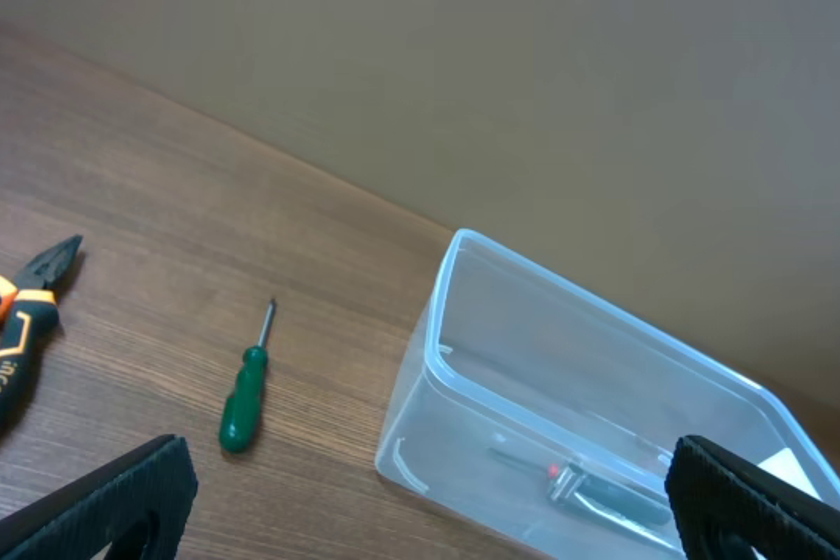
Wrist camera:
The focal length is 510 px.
Depth-wise, along the approach, the screwdriver lies in front of the fingers by 141 mm.
The container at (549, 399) sits 364 mm from the gripper's fingertips.
Relative to the gripper, the screwdriver is on the left.
The forward distance from the fingertips along the tool axis to the pliers is 152 mm.
The TCP must translate sideways to align with the pliers, by 221 mm to the left.
